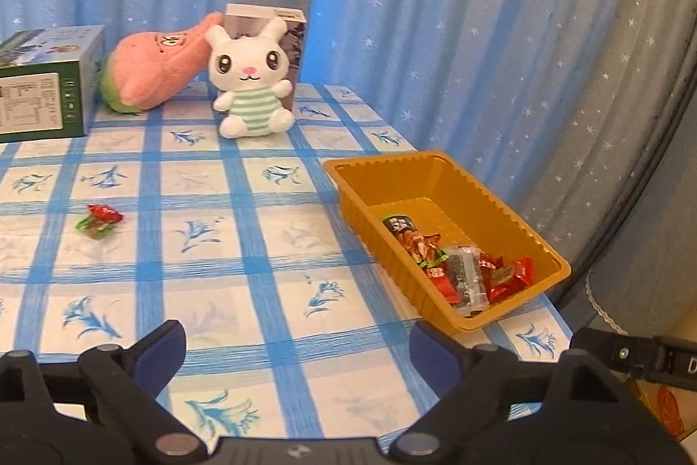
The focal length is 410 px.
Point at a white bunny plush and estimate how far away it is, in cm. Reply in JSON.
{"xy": [249, 68], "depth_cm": 58.0}
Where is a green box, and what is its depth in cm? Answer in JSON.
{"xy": [32, 88], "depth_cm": 50.0}
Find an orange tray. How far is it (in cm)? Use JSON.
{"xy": [426, 187], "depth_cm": 59.1}
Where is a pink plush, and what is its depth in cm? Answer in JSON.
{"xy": [148, 68], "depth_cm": 60.0}
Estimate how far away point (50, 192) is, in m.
0.464
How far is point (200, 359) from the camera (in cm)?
34.1
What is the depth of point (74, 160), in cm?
52.5
